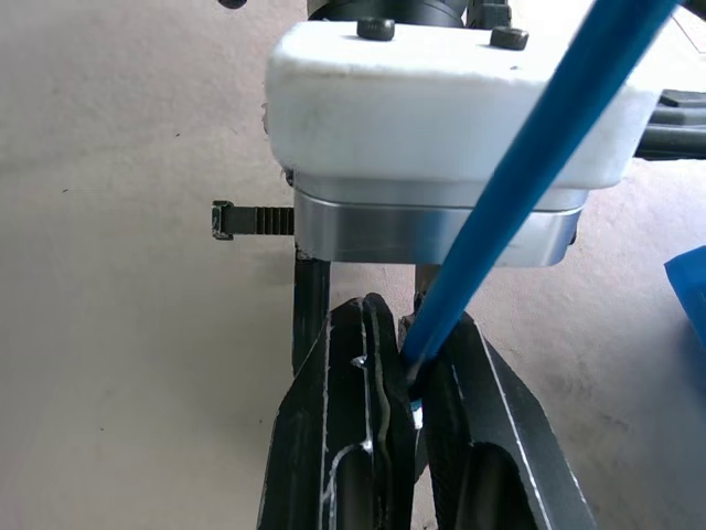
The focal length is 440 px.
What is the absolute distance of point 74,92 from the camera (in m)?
0.210

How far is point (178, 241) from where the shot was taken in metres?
0.175

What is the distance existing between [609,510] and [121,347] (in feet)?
0.560

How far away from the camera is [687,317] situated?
0.159m

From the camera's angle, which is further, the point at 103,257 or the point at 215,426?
the point at 103,257

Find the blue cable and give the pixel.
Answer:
(528, 165)

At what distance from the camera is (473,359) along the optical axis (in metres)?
0.068

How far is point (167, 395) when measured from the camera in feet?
0.489

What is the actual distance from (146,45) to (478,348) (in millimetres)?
233

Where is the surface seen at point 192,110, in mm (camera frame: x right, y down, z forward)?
(-73, -73, 204)

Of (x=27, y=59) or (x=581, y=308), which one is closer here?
(x=581, y=308)

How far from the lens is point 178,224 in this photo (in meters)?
0.178

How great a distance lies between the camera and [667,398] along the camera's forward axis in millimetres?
148

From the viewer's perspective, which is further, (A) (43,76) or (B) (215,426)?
(A) (43,76)

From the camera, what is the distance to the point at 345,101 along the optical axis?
62 mm

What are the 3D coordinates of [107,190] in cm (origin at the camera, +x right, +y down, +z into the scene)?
(-10.3, -3.3, 18.6)

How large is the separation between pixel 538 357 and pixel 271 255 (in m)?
0.105

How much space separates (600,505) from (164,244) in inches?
6.99
